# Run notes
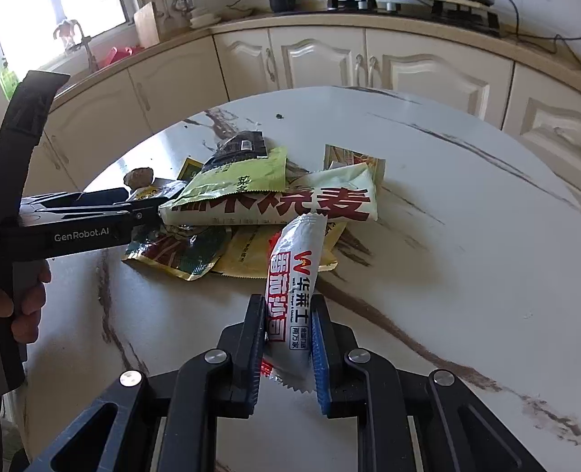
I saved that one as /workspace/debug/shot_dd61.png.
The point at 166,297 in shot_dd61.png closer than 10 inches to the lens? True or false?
true
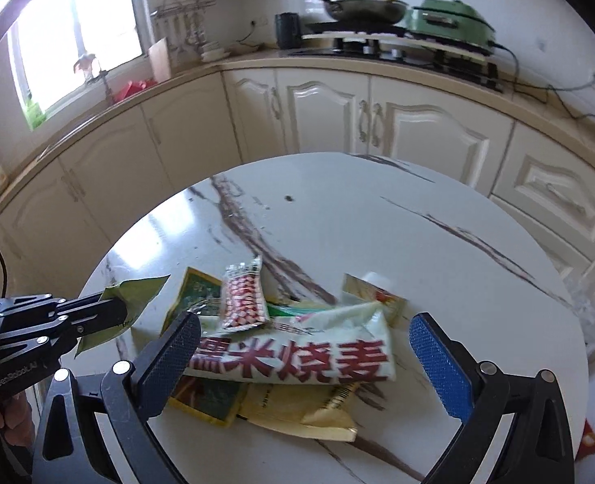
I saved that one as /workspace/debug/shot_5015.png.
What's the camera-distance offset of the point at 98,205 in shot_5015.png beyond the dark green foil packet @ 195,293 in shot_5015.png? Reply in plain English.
The point at 98,205 in shot_5015.png is 26.6 inches farther back.
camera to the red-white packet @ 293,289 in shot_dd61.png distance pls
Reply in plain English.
Somewhere near 4.3 inches.
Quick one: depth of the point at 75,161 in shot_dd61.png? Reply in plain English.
Looks like 35.0 inches.
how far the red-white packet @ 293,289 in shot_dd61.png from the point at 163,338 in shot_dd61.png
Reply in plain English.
Looks like 3.8 inches.
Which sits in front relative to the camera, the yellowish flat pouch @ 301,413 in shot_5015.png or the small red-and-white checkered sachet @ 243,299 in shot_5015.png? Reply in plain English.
the yellowish flat pouch
